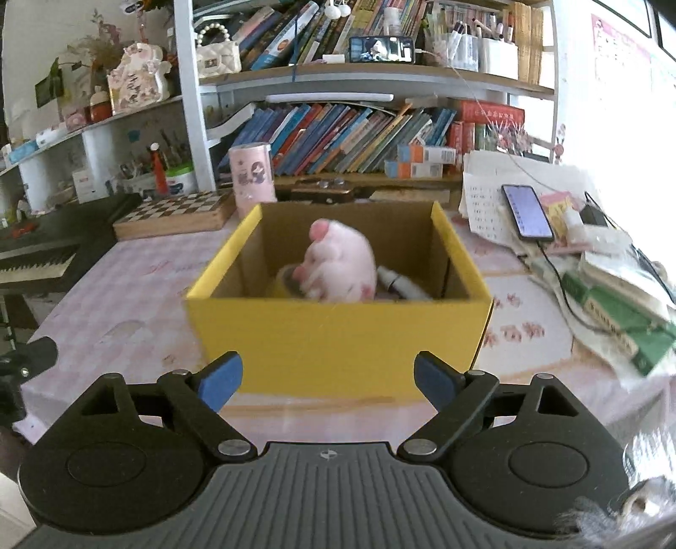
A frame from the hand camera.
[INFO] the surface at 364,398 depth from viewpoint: 28.0 cm.
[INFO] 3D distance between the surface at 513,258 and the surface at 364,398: 38.4 cm.
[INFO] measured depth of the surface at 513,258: 48.1 cm.
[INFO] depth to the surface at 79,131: 66.1 cm.
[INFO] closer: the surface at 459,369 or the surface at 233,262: The surface at 459,369.
